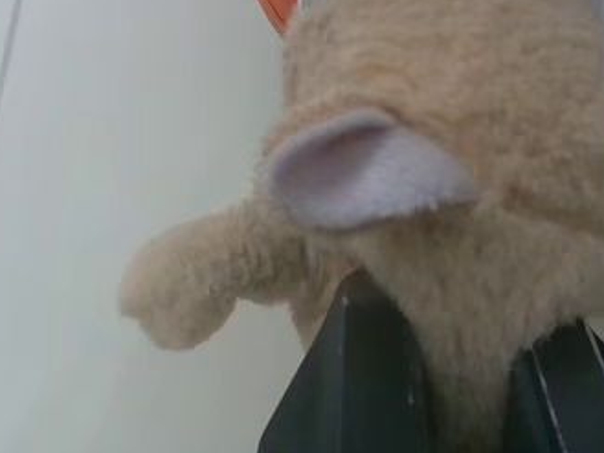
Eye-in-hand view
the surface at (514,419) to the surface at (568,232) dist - 1.9 cm
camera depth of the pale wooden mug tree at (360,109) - No pale wooden mug tree visible
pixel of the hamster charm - (476,167)
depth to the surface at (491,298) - 7.0 cm
